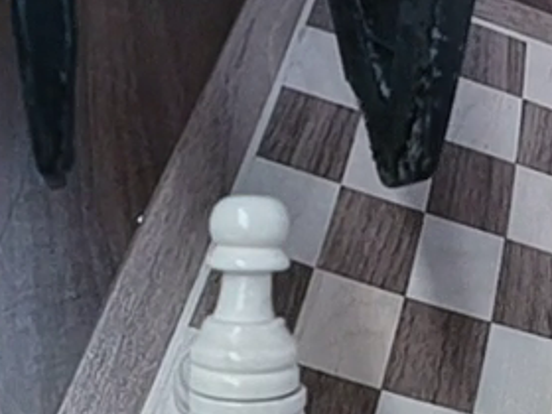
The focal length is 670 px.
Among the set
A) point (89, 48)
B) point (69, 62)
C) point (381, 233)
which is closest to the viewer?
point (69, 62)

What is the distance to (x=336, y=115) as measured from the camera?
0.23 meters

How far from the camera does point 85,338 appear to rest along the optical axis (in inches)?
8.26

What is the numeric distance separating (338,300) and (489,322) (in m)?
0.05

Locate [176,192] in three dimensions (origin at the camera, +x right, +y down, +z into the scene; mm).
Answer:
(-32, -5, 211)

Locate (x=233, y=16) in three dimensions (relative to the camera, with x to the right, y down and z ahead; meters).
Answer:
(-0.018, -0.080, 0.276)

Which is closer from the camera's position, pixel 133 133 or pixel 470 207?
pixel 470 207

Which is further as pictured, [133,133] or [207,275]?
[133,133]

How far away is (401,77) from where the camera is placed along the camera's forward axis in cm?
10.2

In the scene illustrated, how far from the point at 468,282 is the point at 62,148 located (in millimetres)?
158

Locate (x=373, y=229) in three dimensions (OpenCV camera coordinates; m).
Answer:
(0.031, 0.007, 0.214)

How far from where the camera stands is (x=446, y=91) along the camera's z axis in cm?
9.7

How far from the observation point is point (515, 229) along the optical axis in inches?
8.68

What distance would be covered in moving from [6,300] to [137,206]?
2.23 inches

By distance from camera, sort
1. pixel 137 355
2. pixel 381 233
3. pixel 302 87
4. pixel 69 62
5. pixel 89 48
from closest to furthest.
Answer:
1. pixel 69 62
2. pixel 137 355
3. pixel 381 233
4. pixel 302 87
5. pixel 89 48

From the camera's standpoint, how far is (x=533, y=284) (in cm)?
21.2

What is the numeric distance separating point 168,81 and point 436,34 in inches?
7.00

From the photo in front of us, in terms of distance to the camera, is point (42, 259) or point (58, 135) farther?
point (42, 259)

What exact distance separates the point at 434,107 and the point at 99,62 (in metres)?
0.19

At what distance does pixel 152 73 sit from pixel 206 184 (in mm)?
68

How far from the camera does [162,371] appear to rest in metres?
0.19

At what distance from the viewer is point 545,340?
0.20 meters

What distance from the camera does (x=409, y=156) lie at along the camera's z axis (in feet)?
0.33
